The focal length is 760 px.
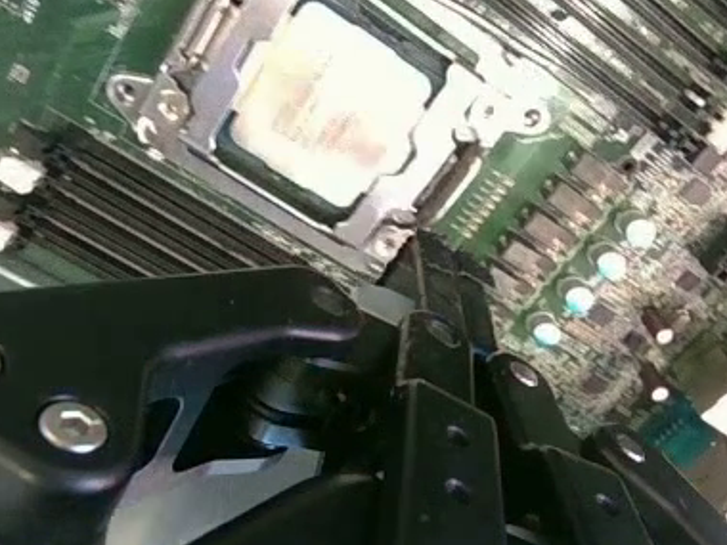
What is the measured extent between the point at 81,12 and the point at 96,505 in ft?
0.537

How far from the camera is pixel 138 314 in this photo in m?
0.089

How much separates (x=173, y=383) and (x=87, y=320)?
12mm

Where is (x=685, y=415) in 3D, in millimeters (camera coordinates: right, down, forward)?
(107, 48, 246)

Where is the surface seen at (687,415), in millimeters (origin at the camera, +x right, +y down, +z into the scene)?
(108, 48, 246)

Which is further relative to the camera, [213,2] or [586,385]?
[586,385]

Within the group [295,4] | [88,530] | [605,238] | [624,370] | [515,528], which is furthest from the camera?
[624,370]

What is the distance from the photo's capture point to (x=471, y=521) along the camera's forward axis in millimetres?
77

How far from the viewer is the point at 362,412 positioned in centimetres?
11.2

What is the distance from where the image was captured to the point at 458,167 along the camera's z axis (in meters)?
0.210

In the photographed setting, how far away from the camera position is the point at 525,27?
19.7 cm

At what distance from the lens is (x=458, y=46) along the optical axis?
19.9cm

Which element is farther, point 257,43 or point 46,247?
point 46,247

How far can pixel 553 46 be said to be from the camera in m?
0.199

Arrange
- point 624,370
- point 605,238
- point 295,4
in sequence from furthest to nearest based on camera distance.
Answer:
point 624,370
point 605,238
point 295,4

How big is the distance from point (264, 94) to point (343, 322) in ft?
0.347

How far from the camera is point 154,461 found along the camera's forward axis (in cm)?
9.1

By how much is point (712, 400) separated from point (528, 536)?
15.4 cm

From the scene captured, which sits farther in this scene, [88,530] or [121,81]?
[121,81]

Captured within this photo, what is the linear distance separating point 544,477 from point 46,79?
0.171m

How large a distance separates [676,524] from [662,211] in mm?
138

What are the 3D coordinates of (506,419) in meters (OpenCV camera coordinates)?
(0.021, 0.022, 0.109)

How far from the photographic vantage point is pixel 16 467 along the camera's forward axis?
0.064 m
